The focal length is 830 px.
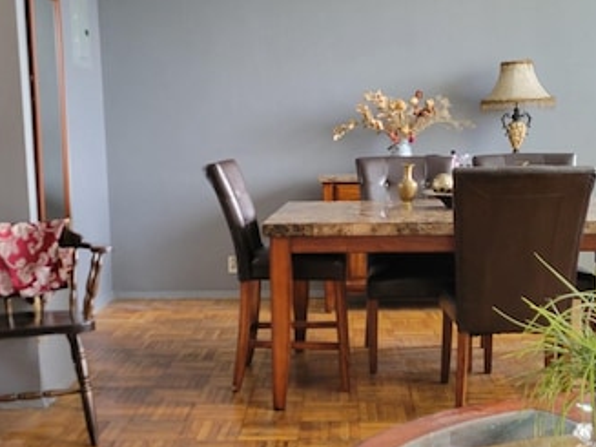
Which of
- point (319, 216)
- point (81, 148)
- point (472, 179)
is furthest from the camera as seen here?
point (81, 148)

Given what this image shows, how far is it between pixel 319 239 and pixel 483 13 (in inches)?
102

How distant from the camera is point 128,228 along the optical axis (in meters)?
5.20

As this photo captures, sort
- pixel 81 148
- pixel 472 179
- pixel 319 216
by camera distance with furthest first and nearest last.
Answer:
pixel 81 148
pixel 319 216
pixel 472 179

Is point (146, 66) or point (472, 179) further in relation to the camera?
point (146, 66)

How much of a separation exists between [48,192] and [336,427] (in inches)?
58.7

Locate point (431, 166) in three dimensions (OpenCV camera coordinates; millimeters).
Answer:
(654, -276, 4089)

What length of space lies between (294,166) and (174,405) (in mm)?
2258

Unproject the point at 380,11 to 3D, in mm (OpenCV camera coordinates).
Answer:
(489, -1252, 4993)

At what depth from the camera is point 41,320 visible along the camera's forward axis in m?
2.76

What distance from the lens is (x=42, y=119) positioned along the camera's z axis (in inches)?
131

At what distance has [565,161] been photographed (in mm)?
4047

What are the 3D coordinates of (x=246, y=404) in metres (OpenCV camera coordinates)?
(-0.19, 0.69, 3.14)

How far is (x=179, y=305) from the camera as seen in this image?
5.02m

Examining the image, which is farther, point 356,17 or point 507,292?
point 356,17

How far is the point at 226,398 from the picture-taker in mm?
3216

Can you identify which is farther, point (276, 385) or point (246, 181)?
point (246, 181)

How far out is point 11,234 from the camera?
2933mm

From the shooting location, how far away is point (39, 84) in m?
3.25

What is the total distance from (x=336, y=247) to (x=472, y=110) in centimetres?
239

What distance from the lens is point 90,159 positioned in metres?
4.77

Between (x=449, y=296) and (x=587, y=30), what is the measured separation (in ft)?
8.65

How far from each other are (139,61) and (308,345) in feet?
8.31
